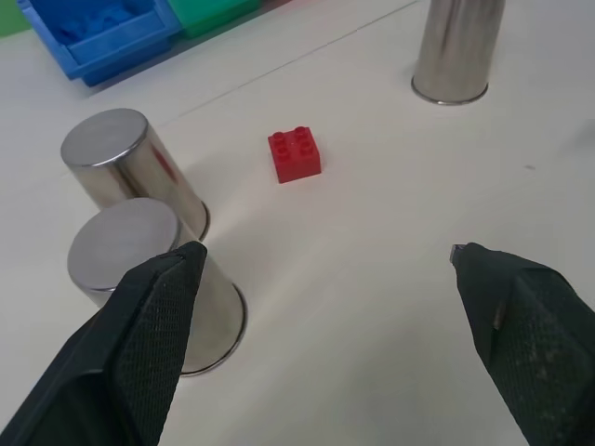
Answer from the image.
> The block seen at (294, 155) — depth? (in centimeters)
Looks like 23.8 cm.
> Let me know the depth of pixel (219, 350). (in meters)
It's 0.180 m away.
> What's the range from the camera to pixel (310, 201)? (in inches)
Around 9.2 in.
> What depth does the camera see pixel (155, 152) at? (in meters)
Around 0.189 m.
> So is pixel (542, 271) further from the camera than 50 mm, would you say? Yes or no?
Yes.
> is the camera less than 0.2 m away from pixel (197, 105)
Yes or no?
No.
